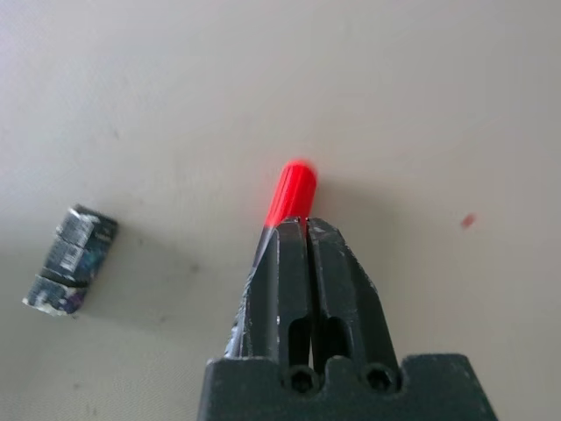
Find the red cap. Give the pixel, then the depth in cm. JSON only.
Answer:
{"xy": [292, 189], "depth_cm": 14.4}

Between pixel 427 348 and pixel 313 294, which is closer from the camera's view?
pixel 313 294

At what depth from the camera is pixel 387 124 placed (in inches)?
6.73

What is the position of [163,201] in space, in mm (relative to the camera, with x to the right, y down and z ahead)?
(-54, -4, 168)

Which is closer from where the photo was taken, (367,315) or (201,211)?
(367,315)

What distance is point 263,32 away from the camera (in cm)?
18.9

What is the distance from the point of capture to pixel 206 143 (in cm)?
17.4

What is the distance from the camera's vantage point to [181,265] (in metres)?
0.159

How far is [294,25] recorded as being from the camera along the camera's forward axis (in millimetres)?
189

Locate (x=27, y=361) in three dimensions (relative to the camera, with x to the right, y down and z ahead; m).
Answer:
(-0.110, 0.068, 0.152)

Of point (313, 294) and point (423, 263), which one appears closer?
point (313, 294)

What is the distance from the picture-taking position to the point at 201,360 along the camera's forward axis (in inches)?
5.79

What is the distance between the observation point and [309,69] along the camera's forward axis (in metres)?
0.182

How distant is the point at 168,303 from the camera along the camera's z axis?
0.508 ft

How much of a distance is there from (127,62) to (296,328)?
0.180m

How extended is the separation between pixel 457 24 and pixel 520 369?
17.1cm

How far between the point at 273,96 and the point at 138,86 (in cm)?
7.4

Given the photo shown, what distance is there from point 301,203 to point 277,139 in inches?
1.78
